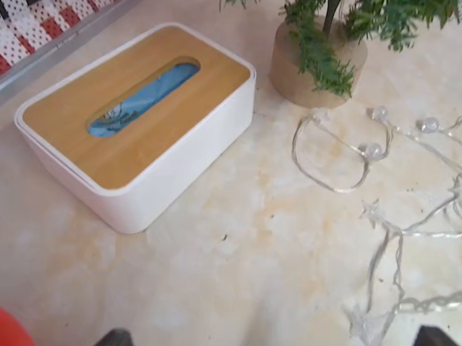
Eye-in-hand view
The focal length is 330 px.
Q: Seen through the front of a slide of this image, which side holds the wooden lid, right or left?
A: left
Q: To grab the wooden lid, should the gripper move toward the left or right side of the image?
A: left
